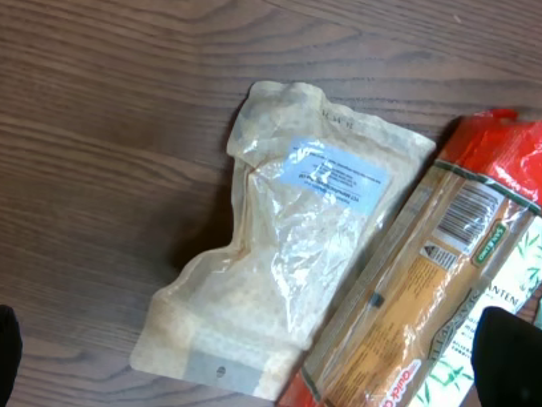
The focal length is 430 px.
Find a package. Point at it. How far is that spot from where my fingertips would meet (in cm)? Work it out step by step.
Where the fingertips would meet: pixel (235, 332), depth ≈ 9.5 cm
Package: pixel (327, 162), depth ≈ 28.3 cm
Ahead = object depth - fingertip depth = 28.3 - 9.5 = 18.8 cm
Right of the fingertips ≈ 5.9 cm
Down from the fingertips ≈ -4.5 cm
Distance = √(ahead² + right² + down²) = √(18.8² + 5.9² + (-4.5)²) = 20.2 cm
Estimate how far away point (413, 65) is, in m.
0.32
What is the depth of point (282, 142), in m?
0.28
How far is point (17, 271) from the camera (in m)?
0.32
